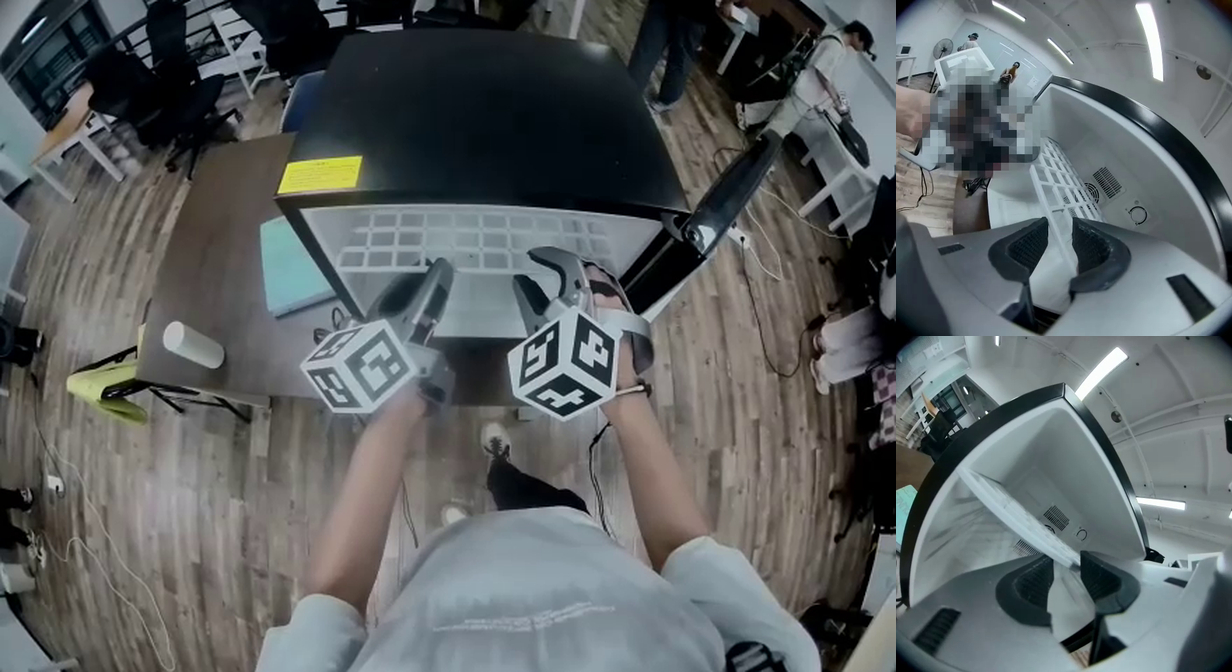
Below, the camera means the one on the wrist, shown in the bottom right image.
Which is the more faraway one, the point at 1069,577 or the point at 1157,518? point at 1157,518
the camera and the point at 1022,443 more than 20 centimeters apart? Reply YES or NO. NO
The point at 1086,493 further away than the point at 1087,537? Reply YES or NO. NO
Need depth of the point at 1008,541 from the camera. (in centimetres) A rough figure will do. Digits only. 26
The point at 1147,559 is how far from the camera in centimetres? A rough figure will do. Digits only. 20
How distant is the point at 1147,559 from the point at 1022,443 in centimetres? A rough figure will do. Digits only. 37
